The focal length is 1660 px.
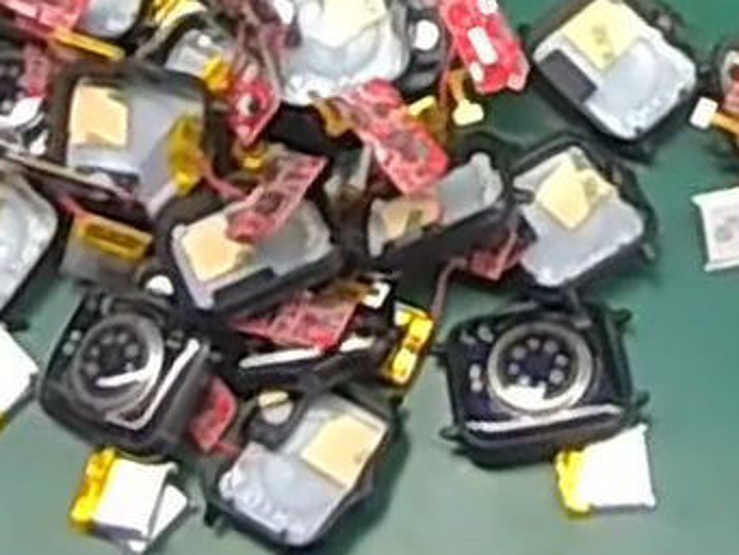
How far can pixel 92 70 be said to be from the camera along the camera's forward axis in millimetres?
428

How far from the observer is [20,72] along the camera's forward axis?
442 mm

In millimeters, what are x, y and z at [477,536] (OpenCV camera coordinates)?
(26, 62, 397)

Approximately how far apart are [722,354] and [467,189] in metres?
0.07

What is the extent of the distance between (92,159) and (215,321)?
0.198ft

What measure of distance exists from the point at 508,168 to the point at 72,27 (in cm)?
11.8

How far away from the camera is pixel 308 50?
42.5cm

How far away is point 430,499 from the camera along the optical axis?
1.324ft

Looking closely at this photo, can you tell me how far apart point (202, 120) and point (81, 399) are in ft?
0.24

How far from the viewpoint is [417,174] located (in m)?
0.40

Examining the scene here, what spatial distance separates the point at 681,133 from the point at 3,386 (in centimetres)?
18.2

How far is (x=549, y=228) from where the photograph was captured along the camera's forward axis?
41.8 centimetres

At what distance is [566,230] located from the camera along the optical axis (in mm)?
416

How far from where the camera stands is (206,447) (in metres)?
0.40

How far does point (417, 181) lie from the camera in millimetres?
397

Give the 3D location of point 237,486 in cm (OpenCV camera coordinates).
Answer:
(-3.1, 5.0, 40.2)

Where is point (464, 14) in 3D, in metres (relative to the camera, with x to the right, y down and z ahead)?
(0.024, -0.066, 0.416)

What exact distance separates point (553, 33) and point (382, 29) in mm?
46
